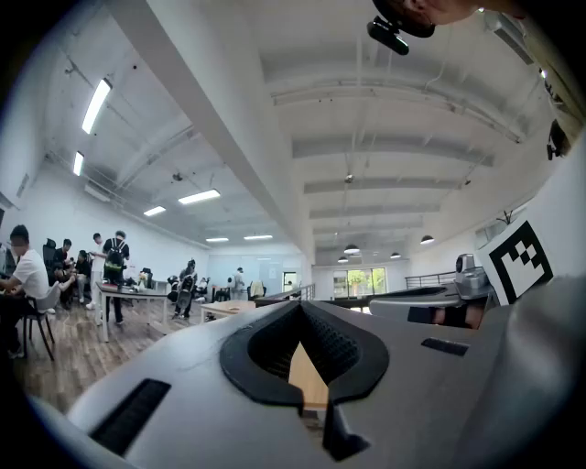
<question>Quick one: depth of pixel (235,137)? Answer in a sentence.</question>
<answer>The distance between the lens and pixel (235,137) is 2.9 feet.</answer>
<question>What's the spatial distance between pixel (200,299) and pixel (277,126)? Answer in a sentence.</question>
<answer>Pixel (277,126) lies at a distance from pixel (200,299) of about 20.2 feet.</answer>
<question>Can you measure pixel (235,137) to pixel (269,207)? Answer in a sentence.</question>
<answer>The distance from pixel (235,137) to pixel (269,207) is 3.4 feet.</answer>
<question>In terms of depth, which comes first from the camera: pixel (352,213) or pixel (243,129)? Answer in a sentence.</question>
<answer>In the comparison between pixel (352,213) and pixel (243,129), the closer to the camera is pixel (243,129).</answer>
<question>For this image, determine the depth of pixel (277,126). Answer in a sentence.</question>
<answer>Pixel (277,126) lies at roughly 6.0 feet from the camera.</answer>
